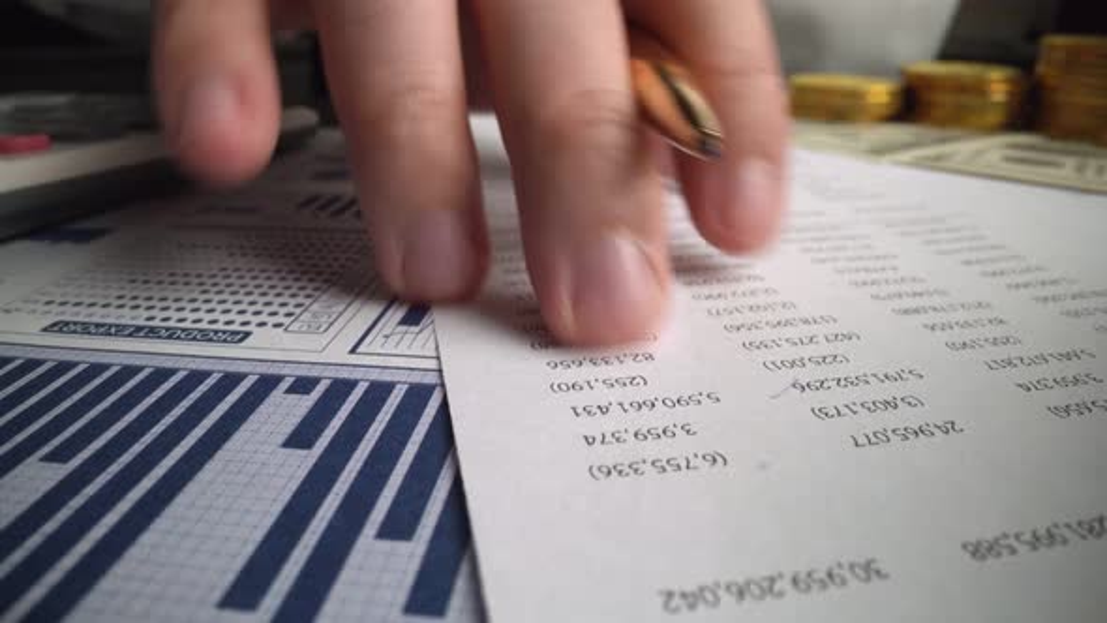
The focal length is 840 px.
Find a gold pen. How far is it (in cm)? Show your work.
Pixel: (672, 98)
Opposite edges: (629, 29), (712, 158)
Apparent span = sqrt((712 - 629)**2 + (158 - 29)**2) = 153 px
Real span ~ 2.8 cm
Depth = focal length * real span / apparent span = 840 * 2.8 / 153 = 15.4 cm
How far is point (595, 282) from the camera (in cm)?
15.5
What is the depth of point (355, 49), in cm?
18.0
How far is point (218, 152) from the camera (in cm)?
16.2
